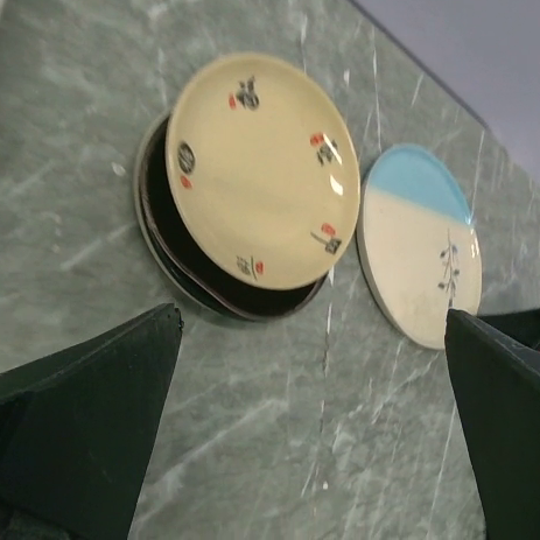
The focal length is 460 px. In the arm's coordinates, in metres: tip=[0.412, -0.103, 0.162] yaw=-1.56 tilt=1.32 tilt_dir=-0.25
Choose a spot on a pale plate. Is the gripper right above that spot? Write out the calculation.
Pale plate: pixel (264, 163)
Where the gripper would land: (127, 354)
Offset right in the picture ≈ 0.060 m
Offset up in the picture ≈ 0.133 m
Picture right, in the arm's axes = (cos(yaw), sin(yaw)) = (cos(-1.56), sin(-1.56)) = (0.011, -1.000)
Picture up, in the arm's axes = (-sin(yaw), cos(yaw)) = (1.000, 0.011)
Move = offset right * picture right + offset up * picture up = 0.060 * (0.011, -1.000) + 0.133 * (1.000, 0.011) = (0.134, -0.059) m
New position = tip + move = (0.412, -0.103) + (0.134, -0.059) = (0.546, -0.162) m
Distance to move = sqrt(0.134^2 + (-0.059)^2) = 0.146 m
Lined up (within 0.02 m)? 0.146 >= 0.02, so no
